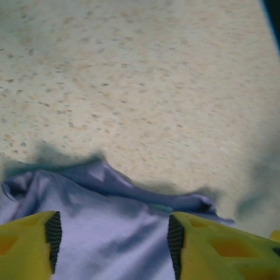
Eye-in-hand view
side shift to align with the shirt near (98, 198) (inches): 0.5 left
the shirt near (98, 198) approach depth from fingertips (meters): 0.072
